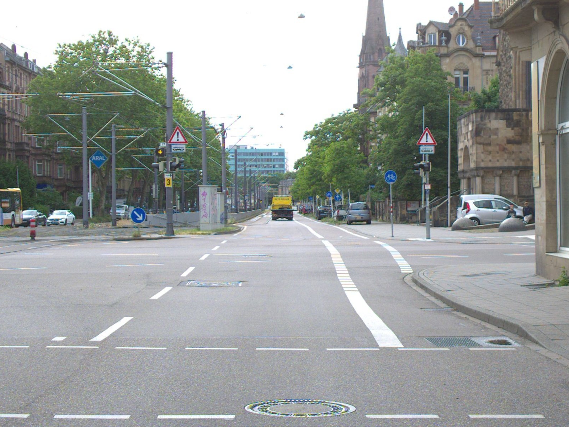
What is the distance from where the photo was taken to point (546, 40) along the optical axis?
21611 millimetres

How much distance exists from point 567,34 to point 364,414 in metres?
12.9

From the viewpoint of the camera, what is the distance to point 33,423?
801cm

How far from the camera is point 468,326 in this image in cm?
1510

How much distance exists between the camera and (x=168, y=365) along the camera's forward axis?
1111cm

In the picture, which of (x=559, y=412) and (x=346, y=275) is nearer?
(x=559, y=412)

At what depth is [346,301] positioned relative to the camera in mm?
19393

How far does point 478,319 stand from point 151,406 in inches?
336

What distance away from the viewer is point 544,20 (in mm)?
21429

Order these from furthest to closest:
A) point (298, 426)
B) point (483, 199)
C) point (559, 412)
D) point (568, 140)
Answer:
point (483, 199) → point (568, 140) → point (559, 412) → point (298, 426)

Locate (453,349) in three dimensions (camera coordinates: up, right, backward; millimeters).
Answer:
(-1382, 1723, -12448)

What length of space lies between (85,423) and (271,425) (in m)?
1.24

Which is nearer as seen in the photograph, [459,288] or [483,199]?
[459,288]

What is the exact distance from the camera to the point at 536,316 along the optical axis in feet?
49.9

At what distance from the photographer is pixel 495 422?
8.18 meters

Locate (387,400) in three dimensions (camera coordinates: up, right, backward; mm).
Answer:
(-1384, 764, -9062)

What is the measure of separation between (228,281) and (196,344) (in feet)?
35.5

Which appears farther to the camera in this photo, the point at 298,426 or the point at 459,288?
the point at 459,288

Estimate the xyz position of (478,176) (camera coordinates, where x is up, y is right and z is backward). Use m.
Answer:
(2.31, 12.28, -77.17)

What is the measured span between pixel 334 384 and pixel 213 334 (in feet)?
13.5

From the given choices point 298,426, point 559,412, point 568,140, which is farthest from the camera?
point 568,140

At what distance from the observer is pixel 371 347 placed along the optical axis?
41.5 feet

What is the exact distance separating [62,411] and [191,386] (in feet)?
4.56
